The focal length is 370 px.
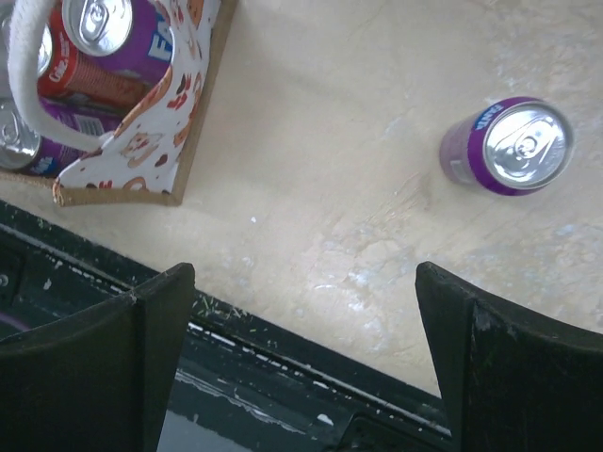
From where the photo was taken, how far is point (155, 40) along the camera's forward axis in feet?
0.871

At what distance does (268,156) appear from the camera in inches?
14.50

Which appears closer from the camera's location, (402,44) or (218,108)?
(402,44)

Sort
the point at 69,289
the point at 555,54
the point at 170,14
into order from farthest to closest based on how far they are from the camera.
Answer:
the point at 69,289, the point at 555,54, the point at 170,14

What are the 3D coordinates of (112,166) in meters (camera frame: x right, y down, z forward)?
(-0.145, -0.048, 0.273)

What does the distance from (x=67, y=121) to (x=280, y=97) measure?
0.183m

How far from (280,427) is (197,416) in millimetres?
97

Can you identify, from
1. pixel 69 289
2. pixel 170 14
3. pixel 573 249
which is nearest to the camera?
pixel 170 14

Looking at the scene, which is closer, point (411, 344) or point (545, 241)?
point (545, 241)

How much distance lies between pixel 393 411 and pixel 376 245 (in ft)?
0.599

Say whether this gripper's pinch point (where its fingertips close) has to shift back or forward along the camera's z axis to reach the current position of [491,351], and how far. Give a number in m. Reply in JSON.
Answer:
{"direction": "back", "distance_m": 0.060}

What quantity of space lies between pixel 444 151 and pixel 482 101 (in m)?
0.067

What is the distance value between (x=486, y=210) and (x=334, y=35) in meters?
0.217

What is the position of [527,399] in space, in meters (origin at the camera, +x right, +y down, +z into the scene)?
(0.045, 0.035, 0.075)

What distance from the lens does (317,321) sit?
1.277 ft

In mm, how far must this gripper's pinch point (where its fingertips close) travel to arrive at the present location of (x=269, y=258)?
239

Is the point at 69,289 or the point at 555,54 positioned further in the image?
the point at 69,289

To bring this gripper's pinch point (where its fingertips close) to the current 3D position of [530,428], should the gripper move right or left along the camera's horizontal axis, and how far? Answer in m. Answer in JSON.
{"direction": "right", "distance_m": 0.047}

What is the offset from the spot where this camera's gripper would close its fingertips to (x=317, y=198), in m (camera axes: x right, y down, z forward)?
(0.010, -0.048, 0.218)

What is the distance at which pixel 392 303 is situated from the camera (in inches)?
14.73

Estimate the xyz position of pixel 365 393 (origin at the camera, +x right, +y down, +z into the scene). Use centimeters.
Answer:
(6.1, 17.4, 39.4)

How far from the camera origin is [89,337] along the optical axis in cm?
7.8

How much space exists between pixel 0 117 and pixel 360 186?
29.9 cm

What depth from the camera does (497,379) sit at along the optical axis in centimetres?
8.7

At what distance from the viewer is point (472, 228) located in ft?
1.152

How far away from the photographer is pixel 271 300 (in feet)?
1.288

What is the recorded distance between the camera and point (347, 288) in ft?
1.242
